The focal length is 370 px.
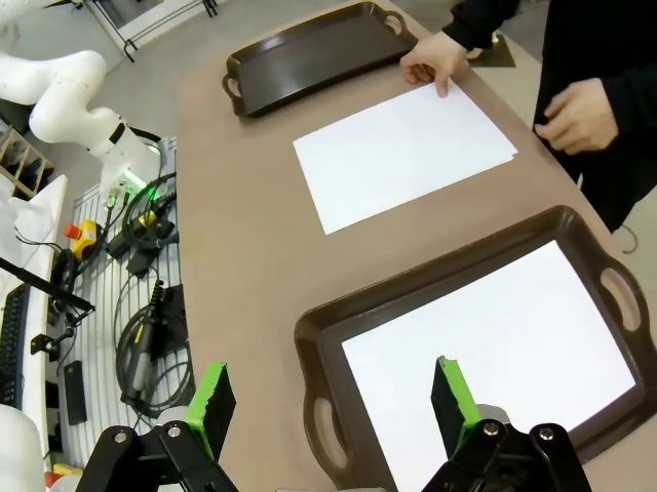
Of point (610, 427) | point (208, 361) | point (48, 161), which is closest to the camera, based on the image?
point (610, 427)

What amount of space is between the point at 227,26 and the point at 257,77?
9.863ft

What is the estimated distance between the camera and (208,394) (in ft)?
0.365

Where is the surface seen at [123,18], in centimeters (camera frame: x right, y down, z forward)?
(-239.5, -280.0, 317.8)

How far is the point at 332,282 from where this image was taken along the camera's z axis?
1.604 feet

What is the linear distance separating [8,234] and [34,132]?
351mm

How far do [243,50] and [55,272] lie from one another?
0.804 meters

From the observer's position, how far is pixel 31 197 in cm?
248.8

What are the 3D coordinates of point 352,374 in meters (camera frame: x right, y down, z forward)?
(0.027, 0.136, 0.424)

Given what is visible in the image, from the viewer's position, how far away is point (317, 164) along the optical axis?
587 millimetres

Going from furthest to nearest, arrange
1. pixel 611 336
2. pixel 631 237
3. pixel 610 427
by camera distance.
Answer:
pixel 631 237 > pixel 611 336 > pixel 610 427

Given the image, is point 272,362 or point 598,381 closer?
point 598,381

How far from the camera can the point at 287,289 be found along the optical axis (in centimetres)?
50.1

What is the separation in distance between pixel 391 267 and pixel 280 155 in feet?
0.949

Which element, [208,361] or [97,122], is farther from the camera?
[97,122]

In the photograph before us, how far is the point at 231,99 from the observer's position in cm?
70.0

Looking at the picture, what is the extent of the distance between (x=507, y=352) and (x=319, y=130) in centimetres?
46.3

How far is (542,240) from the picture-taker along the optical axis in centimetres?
42.6

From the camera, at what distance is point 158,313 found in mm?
707

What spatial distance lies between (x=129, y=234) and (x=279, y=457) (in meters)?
0.660

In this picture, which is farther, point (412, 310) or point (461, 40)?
point (461, 40)

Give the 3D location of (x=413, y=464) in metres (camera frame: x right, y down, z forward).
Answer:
(0.092, 0.226, 0.358)

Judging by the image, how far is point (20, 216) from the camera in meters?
0.873
